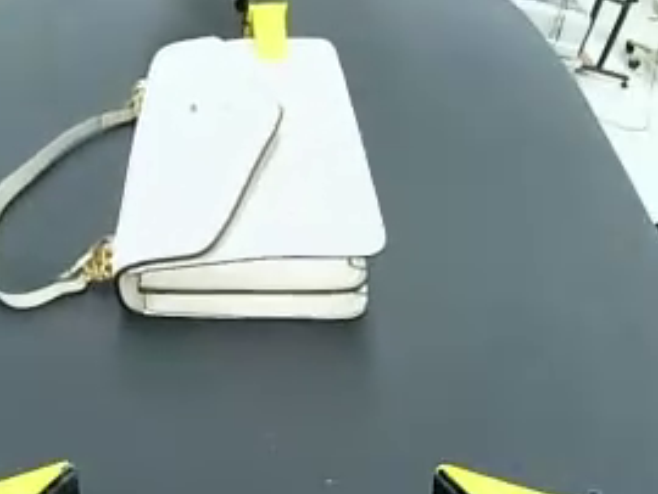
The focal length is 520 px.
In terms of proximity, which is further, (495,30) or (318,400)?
(495,30)

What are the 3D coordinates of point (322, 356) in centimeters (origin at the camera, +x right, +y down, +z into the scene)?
(-0.3, 6.0, 27.9)

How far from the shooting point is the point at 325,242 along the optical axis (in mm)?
254

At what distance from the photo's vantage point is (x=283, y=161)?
28.6 centimetres

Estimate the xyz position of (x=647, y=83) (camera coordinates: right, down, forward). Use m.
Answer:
(1.717, -0.895, 2.281)

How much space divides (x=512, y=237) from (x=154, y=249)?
0.245 m

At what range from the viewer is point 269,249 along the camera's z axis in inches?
9.79

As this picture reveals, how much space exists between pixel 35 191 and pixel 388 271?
25.4cm

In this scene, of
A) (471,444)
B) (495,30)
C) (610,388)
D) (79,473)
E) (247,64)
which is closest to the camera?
(79,473)

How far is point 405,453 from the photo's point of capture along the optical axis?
250 mm

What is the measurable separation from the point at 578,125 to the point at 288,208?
356mm

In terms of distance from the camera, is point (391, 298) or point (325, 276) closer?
point (325, 276)

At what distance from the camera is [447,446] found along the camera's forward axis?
25.5 centimetres

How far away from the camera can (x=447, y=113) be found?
0.439 m

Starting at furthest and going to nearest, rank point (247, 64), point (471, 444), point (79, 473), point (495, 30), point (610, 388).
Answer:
point (495, 30)
point (247, 64)
point (610, 388)
point (471, 444)
point (79, 473)

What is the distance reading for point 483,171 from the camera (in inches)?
15.57

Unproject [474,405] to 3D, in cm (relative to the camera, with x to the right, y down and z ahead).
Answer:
(8.3, 8.6, 27.2)

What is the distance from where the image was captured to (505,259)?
342mm

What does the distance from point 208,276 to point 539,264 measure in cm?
22.9

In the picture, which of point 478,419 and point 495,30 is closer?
point 478,419

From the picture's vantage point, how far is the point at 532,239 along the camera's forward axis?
1.171ft

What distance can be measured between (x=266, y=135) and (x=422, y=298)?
134 millimetres
